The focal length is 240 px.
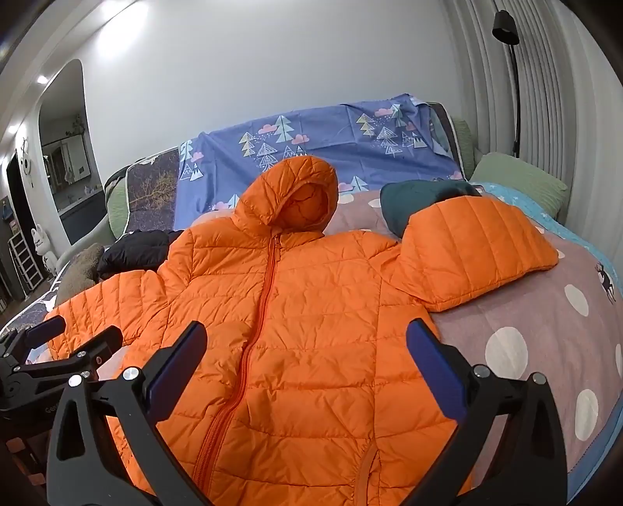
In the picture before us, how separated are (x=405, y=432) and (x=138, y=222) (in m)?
1.555

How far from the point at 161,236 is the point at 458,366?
2.158ft

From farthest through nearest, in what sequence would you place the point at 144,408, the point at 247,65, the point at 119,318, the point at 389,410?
the point at 247,65 → the point at 119,318 → the point at 389,410 → the point at 144,408

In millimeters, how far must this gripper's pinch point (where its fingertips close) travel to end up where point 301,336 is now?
175

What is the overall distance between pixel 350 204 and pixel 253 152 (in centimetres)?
63.2

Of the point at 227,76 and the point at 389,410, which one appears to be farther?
the point at 227,76

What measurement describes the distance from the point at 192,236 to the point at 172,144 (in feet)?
3.967

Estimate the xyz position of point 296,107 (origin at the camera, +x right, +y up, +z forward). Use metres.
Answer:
(-0.061, 0.816, 1.151)

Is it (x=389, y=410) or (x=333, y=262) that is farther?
(x=333, y=262)

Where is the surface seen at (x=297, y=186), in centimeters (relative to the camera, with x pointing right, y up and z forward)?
(-2.1, 14.2, 48.3)

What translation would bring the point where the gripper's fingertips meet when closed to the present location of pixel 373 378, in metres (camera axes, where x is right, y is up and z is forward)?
(0.065, -0.089, 0.087)

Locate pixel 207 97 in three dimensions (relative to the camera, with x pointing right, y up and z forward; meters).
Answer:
(-0.600, 0.941, 1.121)

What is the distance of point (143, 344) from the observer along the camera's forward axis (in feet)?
0.988

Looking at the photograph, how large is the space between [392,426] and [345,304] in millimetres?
180

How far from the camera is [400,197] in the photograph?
488 millimetres

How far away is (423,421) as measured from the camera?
159mm

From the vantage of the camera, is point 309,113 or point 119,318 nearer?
point 119,318

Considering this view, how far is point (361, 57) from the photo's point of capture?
102.0 cm

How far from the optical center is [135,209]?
1.218 metres

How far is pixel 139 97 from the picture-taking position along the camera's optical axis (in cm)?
109.0

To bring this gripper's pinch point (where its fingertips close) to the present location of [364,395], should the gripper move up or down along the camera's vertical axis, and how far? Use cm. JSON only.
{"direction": "down", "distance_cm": 10.0}

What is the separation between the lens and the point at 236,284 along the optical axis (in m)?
0.413

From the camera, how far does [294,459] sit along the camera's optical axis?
0.158 m

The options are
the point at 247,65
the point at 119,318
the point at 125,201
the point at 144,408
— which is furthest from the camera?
the point at 125,201

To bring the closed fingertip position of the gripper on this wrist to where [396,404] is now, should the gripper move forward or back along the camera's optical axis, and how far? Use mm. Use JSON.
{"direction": "forward", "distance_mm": 55}

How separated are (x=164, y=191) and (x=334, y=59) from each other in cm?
124.7

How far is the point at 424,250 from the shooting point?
32.3cm
